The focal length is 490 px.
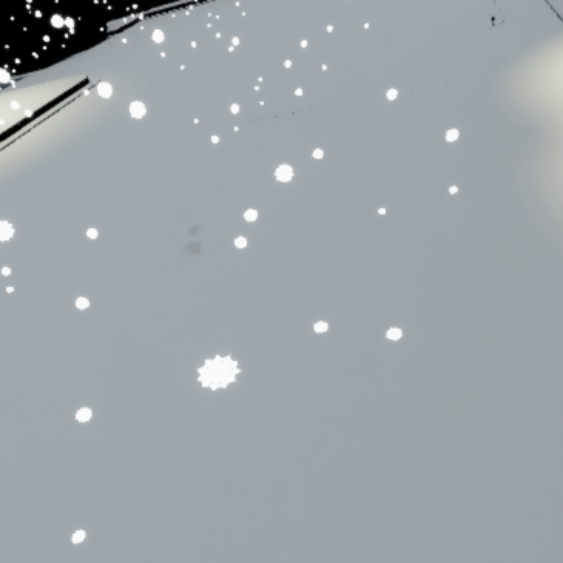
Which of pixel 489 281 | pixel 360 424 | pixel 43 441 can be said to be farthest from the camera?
pixel 489 281

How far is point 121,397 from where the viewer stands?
15.9ft

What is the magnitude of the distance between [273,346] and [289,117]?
23.4ft

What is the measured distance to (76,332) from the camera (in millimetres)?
6045

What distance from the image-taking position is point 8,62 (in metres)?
27.4

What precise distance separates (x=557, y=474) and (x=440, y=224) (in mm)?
3506

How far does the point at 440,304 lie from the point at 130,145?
9.36 metres

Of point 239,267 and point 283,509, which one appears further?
point 239,267

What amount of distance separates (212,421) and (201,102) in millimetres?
11103

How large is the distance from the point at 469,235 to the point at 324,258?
1.67 meters

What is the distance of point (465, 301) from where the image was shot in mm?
4896

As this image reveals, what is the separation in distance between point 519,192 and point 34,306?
257 inches

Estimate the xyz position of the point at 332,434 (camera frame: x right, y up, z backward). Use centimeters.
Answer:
(42, -126, -392)

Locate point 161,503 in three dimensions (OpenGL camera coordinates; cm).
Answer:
(-96, -178, -371)

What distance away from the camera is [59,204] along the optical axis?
392 inches

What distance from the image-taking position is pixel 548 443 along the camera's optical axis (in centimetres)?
344

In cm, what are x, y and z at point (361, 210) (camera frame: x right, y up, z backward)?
(108, 90, -689)

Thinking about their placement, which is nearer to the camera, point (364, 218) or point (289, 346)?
point (289, 346)

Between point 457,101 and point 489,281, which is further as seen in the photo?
point 457,101

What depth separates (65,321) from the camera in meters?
6.32

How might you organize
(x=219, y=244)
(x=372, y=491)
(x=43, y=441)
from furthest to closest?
1. (x=219, y=244)
2. (x=43, y=441)
3. (x=372, y=491)

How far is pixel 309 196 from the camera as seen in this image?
762cm

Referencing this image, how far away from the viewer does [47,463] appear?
433 centimetres
